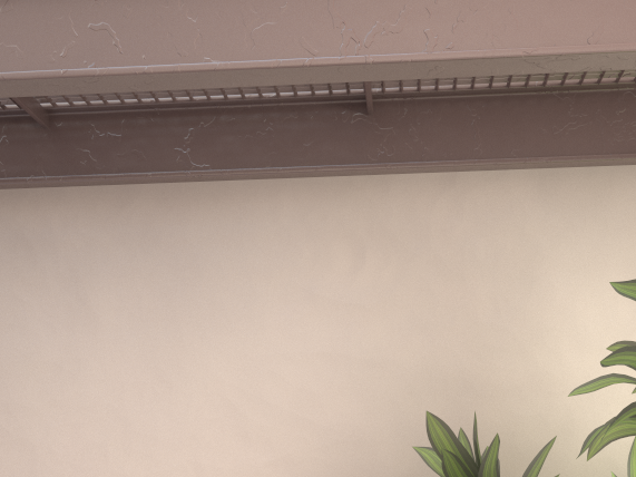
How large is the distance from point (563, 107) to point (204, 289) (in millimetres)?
1050

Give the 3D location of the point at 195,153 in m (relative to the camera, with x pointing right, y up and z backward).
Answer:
(-0.33, 0.21, -2.91)

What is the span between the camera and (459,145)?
2.85m

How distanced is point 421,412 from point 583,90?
0.92m

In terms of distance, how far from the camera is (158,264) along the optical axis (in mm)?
2867

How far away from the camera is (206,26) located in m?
2.22

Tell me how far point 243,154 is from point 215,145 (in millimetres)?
78

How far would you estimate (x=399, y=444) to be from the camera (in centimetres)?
271

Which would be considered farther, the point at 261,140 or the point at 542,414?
the point at 261,140

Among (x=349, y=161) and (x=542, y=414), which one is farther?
(x=349, y=161)

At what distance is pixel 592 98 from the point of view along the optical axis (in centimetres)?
284

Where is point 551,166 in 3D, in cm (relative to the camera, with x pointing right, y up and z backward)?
(61, 18, -282)

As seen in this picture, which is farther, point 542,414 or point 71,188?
point 71,188

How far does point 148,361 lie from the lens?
2.81 m

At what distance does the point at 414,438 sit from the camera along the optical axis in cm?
271

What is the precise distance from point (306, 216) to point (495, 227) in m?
0.50

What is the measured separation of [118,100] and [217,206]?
1.21 ft

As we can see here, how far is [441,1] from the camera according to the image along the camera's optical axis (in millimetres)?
2192

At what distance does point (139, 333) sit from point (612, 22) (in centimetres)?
141

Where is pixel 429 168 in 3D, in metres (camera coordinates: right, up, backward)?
(0.29, 0.17, -2.82)

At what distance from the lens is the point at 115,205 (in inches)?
115
